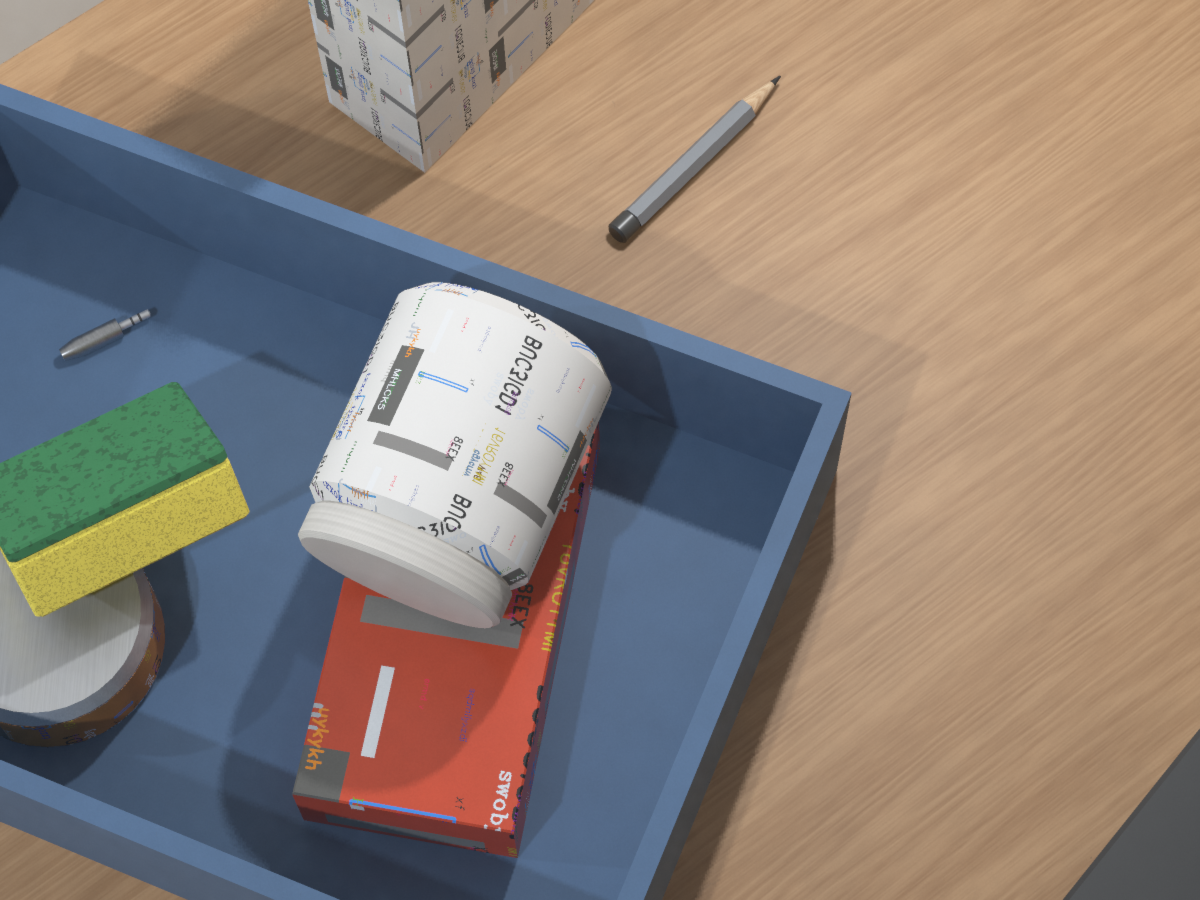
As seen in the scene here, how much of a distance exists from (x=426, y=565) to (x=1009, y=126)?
0.363 meters

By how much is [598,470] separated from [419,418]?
146 millimetres

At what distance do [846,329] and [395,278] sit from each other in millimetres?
191

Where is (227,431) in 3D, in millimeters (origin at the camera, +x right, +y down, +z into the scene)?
(-153, -8, 1027)

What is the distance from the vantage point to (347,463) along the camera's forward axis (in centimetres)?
89.4

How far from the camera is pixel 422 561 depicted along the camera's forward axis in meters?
0.878

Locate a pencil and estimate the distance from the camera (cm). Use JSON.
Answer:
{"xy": [688, 164], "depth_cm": 106.7}

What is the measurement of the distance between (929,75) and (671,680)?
0.991 feet

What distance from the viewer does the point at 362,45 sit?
40.05 inches

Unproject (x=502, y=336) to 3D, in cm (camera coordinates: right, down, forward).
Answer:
(-3.5, -4.1, 89.5)

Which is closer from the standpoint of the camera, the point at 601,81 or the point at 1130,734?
the point at 1130,734

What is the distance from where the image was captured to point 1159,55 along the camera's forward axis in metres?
1.098

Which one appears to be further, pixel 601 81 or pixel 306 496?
pixel 601 81

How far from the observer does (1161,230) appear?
1063 millimetres

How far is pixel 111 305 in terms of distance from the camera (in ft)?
3.449

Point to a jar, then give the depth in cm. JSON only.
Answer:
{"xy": [455, 453], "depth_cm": 88.4}

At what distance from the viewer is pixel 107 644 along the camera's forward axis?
953mm

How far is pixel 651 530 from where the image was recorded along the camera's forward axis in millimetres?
1007

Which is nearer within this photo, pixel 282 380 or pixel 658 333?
pixel 658 333
